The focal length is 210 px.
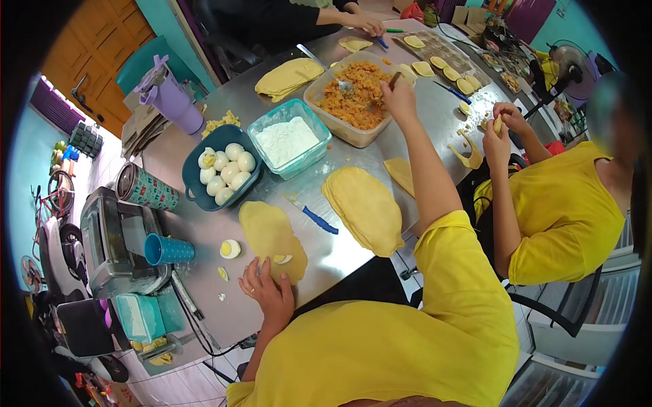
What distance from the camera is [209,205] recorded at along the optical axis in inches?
16.38

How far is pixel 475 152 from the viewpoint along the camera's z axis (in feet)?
1.58

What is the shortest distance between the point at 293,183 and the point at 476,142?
553 millimetres

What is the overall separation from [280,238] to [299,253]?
54mm

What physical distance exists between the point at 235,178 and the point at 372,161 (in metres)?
0.32

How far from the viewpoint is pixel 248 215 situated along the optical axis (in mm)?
447

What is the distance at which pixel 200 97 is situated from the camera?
0.82 m

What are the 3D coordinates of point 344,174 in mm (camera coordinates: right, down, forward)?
(32, -65, 435)

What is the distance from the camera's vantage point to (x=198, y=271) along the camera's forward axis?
0.42 metres

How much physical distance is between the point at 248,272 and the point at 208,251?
0.474 ft

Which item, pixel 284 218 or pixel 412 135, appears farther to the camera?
pixel 284 218

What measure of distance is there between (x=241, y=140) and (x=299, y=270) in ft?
1.08

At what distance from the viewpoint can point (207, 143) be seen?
41.4 centimetres

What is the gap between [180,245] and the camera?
0.38m

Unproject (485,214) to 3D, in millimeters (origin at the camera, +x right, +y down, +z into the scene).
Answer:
(492, 29, 525)

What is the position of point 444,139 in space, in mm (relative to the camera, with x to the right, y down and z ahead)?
(327, -186, 504)

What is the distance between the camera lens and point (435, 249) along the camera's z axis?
10.51 inches

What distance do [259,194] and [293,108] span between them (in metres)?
0.21

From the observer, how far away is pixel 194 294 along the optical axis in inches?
15.85
